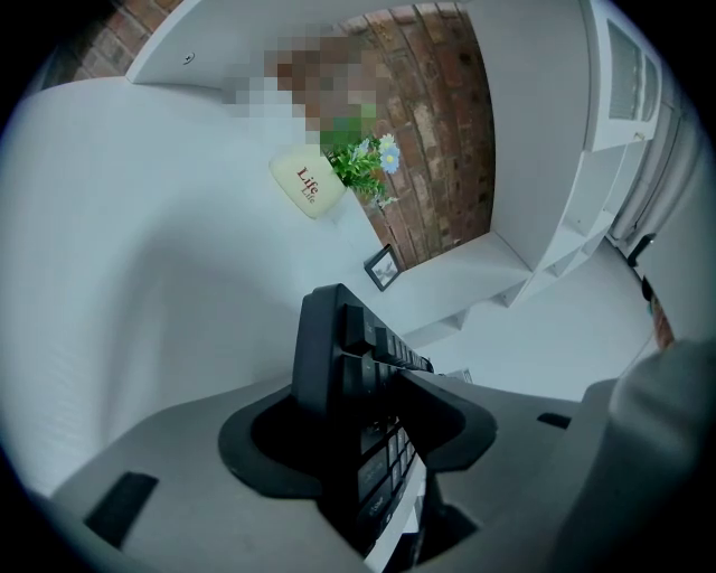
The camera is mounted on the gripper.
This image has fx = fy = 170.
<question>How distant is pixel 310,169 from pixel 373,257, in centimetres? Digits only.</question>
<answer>35.9</answer>
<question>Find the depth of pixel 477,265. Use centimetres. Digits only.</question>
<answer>49.9</answer>
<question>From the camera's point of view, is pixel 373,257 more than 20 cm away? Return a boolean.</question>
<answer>True</answer>
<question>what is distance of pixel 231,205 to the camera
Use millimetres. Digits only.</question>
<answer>138</answer>
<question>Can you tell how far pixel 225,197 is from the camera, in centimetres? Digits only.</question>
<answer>13.2</answer>
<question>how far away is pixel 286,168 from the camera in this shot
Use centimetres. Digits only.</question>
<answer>19.8</answer>
